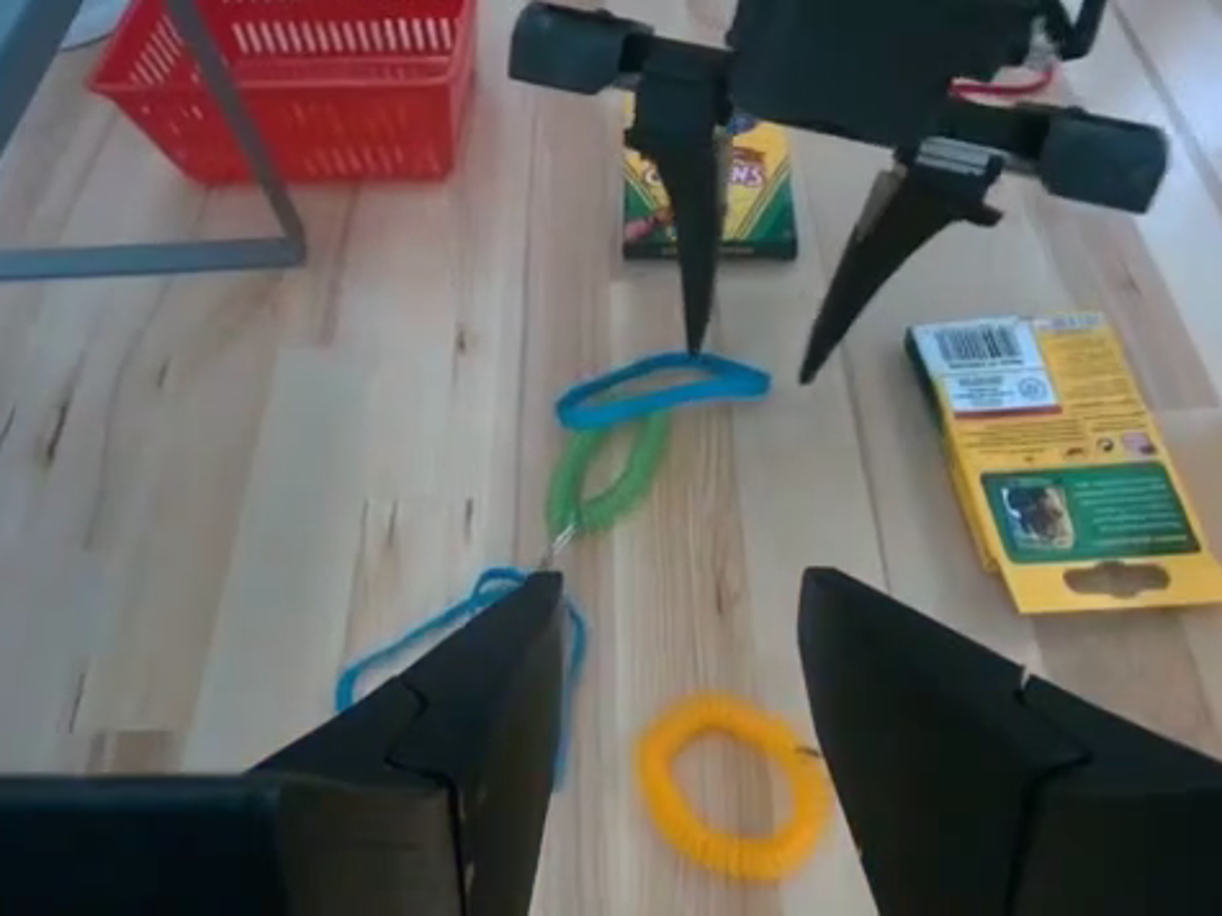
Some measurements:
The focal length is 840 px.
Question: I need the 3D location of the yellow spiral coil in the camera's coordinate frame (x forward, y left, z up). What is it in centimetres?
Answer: (22.7, -3.5, -10.8)

